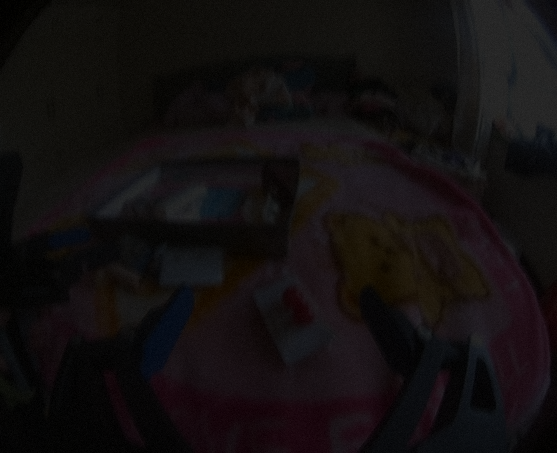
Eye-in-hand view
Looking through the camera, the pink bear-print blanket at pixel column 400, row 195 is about 32.3 centimetres away.
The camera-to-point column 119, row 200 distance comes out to 29.6 centimetres.
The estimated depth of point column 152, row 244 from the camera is 22.2 centimetres.
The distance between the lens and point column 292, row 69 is 115.1 centimetres.
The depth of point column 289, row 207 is 25.0 centimetres.
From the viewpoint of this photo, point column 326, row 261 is 20.3 centimetres away.
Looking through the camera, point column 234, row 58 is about 167.4 centimetres away.
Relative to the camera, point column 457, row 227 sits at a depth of 23.5 centimetres.
